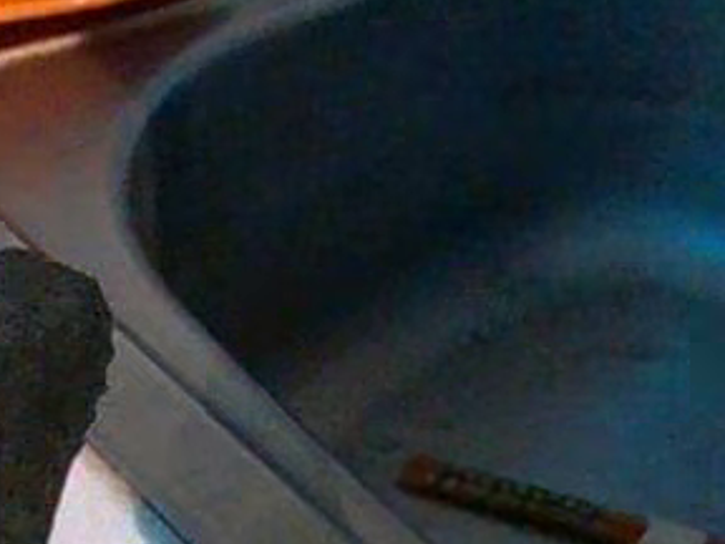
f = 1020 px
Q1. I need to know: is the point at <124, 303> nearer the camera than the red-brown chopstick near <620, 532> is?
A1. yep

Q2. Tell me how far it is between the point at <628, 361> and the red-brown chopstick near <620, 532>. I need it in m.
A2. 0.088 m

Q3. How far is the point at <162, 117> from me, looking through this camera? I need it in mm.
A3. 277 mm

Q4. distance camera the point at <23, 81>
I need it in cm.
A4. 26.8 cm

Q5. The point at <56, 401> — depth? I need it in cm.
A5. 8.9 cm

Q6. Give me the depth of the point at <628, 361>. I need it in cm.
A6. 43.7 cm

